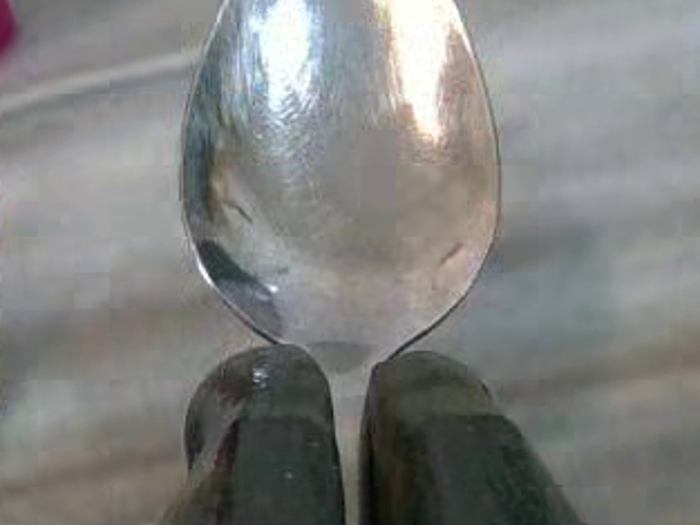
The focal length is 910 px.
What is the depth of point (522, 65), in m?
0.20
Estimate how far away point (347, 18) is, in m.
0.12
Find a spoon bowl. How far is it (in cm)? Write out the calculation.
Location: (341, 123)
Edge pixels: (179, 171), (487, 105)
Apparent size = √((487 - 179)² + (171 - 105)²) = 315 px
True size ≈ 4.3 cm
Distance = focal length × true size / apparent size = 910 × 4.3 / 315 = 12.4 cm
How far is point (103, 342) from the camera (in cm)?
16.5
